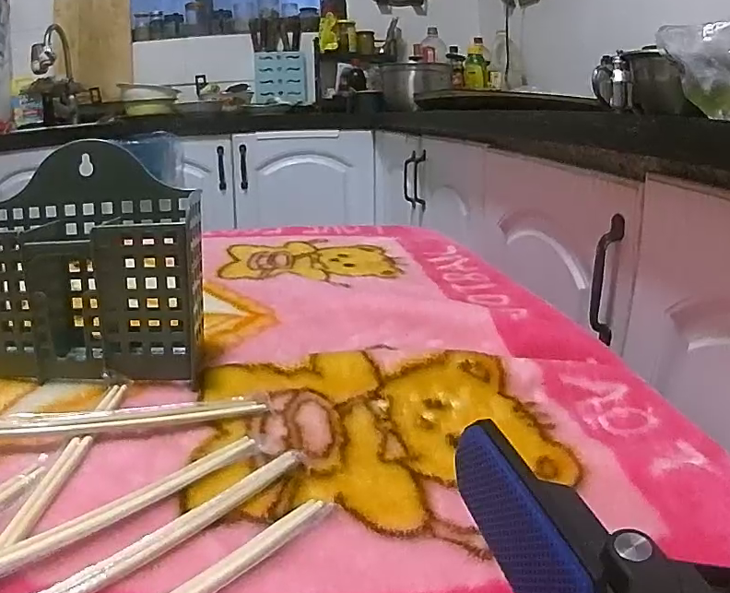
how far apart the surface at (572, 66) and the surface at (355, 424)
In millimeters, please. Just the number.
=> 1470
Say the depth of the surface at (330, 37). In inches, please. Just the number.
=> 74.6
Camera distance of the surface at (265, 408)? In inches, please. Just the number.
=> 13.0
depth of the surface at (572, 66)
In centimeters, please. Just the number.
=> 145.0
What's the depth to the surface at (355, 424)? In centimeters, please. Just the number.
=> 32.0
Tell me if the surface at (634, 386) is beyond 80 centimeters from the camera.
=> no
